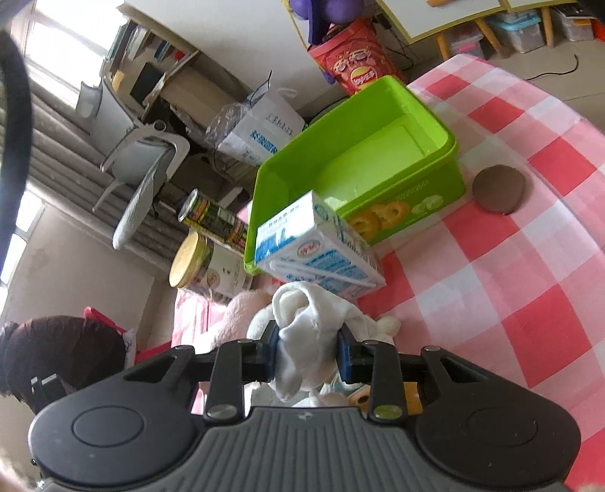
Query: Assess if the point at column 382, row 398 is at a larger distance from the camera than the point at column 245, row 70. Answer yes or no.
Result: No
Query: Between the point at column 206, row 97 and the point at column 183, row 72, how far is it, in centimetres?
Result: ~19.0 centimetres
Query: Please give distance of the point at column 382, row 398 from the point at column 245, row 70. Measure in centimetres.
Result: ~146.8 centimetres
